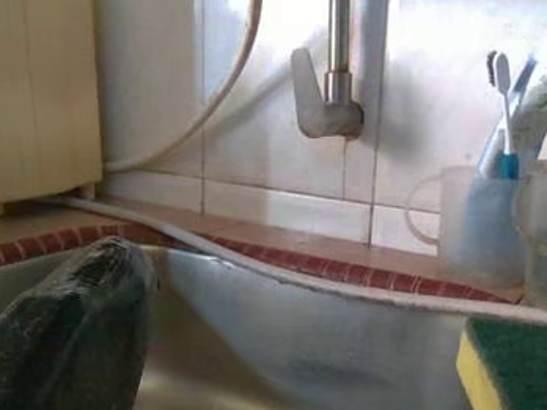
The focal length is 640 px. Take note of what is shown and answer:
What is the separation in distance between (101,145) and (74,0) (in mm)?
144

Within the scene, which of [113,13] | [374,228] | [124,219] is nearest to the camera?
[374,228]

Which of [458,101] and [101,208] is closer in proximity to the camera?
[458,101]

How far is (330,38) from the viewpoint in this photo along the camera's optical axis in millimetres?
517

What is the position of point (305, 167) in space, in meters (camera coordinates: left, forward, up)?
(-0.029, 0.583, 0.034)

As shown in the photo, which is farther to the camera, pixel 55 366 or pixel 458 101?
pixel 458 101

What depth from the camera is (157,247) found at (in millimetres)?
576

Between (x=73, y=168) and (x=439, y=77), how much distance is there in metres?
0.37

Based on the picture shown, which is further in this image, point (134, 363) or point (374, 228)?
point (374, 228)

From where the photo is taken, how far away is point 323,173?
1.884 feet

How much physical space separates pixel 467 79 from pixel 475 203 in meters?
0.11

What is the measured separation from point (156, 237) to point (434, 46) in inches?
11.56

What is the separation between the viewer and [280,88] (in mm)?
586

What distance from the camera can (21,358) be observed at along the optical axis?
0.208 feet

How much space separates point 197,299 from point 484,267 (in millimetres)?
249

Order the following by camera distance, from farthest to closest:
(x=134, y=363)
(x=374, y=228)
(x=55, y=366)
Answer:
(x=374, y=228) → (x=134, y=363) → (x=55, y=366)

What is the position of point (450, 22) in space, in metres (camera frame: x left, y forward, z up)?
(-0.137, 0.492, 0.141)

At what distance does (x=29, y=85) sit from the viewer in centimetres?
59.7

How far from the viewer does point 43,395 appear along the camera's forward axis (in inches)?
2.42

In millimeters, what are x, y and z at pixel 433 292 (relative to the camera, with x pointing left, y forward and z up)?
(-115, 450, -64)

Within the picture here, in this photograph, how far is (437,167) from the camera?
20.22 inches

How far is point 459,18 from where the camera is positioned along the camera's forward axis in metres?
0.49

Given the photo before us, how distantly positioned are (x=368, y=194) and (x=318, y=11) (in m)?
0.16
